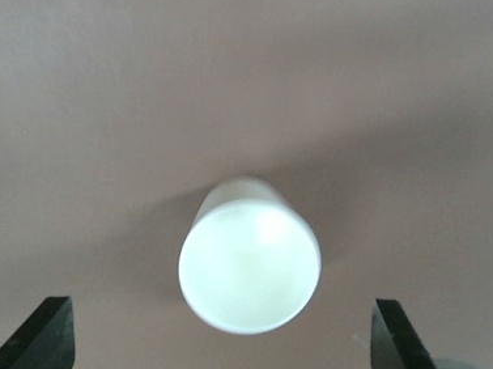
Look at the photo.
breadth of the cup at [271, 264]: 7.6 cm
